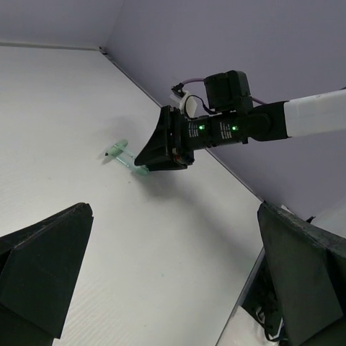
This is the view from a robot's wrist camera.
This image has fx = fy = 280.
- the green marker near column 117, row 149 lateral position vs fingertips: Left by 4.9 in
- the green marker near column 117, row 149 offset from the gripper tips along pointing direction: 12.2 in
